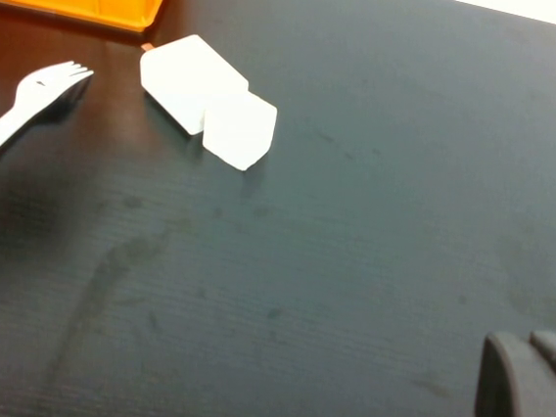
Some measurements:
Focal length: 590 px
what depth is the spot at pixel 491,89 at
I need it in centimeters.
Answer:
44.9 cm
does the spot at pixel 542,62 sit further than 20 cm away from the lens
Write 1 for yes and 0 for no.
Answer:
1
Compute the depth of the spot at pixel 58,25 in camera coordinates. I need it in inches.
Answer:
16.1 in
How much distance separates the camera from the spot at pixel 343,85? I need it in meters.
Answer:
0.422 m
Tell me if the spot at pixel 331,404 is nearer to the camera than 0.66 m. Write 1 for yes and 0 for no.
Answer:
1
